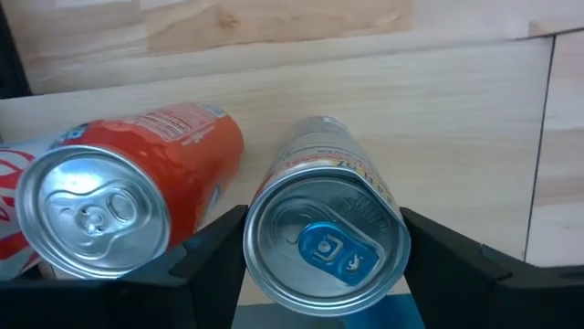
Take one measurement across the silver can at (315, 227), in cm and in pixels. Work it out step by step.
Real span ≈ 5.2 cm
Endpoints: (250, 273), (382, 181)
Apparent span = √((382 - 250)² + (273 - 181)²) = 161 px
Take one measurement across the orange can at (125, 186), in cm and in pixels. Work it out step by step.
Real span ≈ 12.4 cm
Endpoints: (27, 238), (238, 128)
Apparent span = √((238 - 27)² + (238 - 128)²) = 238 px
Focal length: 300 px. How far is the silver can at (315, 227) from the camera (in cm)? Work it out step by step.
Distance from the camera = focal length × real span / apparent span = 300 × 5.2 / 161 = 9.7 cm
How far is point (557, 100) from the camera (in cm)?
24.8
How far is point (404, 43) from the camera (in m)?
0.239
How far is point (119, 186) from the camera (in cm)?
10.0
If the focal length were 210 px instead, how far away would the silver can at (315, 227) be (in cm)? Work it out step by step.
Distance from the camera = focal length × real span / apparent span = 210 × 5.2 / 161 = 6.8 cm
